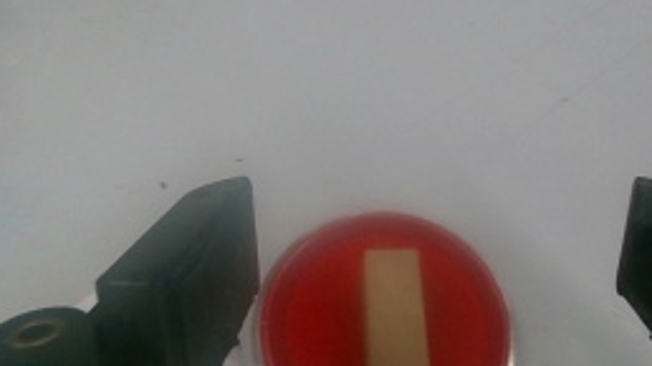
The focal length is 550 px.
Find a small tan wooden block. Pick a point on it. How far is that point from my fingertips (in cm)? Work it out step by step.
Where the fingertips would meet: at (439, 228), depth ≈ 11.2 cm
Small tan wooden block: at (395, 309), depth ≈ 14.5 cm
Ahead = object depth - fingertip depth = 14.5 - 11.2 = 3.3 cm
Right of the fingertips ≈ -0.9 cm
Down from the fingertips ≈ 2.3 cm
Straight-line distance = sqrt(ahead^2 + right^2 + down^2) = sqrt(3.3^2 + (-0.9)^2 + 2.3^2) = 4.1 cm
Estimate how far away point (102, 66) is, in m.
0.227
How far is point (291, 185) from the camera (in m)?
0.206
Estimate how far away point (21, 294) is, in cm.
17.3
